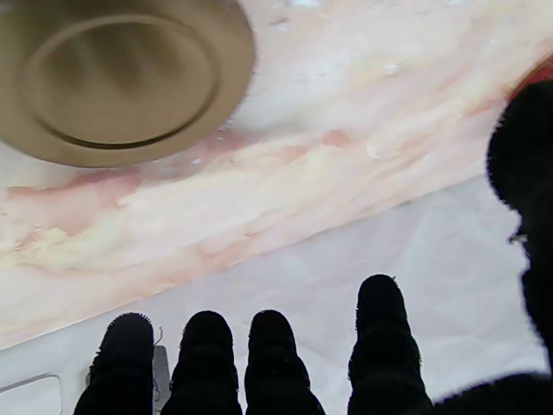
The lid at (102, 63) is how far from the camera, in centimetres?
11 centimeters or so.
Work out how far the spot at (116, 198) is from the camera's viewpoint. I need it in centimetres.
It's roughly 22 centimeters from the lens.
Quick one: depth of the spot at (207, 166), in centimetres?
Looks like 23 centimeters.
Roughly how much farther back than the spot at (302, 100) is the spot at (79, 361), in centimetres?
The spot at (79, 361) is farther by 20 centimeters.
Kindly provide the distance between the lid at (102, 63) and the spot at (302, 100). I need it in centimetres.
Around 11 centimeters, point to point.
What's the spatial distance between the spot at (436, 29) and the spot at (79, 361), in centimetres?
Just about 44 centimeters.
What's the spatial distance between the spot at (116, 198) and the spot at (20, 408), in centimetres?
My estimate is 31 centimeters.
